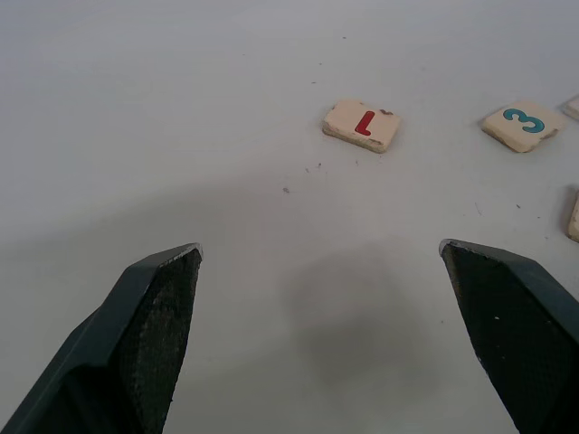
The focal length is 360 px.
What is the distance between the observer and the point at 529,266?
0.239 ft

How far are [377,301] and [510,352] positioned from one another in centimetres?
5.4

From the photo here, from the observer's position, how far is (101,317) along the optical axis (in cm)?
6.1

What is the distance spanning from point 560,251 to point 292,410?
0.121m

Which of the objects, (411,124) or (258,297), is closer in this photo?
(258,297)

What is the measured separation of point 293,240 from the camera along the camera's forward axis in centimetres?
14.0

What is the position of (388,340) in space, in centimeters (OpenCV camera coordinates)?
(3.2, 4.0, 11.4)

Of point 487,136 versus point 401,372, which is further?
point 487,136

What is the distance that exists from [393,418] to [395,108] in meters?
0.151

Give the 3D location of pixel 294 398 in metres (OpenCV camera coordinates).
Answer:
(0.001, 0.054, 0.105)

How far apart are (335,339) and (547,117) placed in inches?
6.60

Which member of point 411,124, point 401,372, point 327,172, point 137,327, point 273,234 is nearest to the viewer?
point 137,327

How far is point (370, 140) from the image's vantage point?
174 millimetres

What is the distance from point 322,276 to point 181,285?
0.059 meters

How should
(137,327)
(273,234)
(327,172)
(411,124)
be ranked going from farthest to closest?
1. (411,124)
2. (327,172)
3. (273,234)
4. (137,327)

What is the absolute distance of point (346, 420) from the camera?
0.101 meters

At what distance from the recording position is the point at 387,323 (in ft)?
0.386

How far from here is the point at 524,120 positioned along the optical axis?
0.185 m

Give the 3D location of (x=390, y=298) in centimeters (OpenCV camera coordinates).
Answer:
(3.5, 2.9, 12.4)

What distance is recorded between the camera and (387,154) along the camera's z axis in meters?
0.171

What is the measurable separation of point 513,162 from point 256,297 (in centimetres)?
14.0

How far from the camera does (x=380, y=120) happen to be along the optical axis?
0.604 feet

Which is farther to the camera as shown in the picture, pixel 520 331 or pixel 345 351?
pixel 345 351
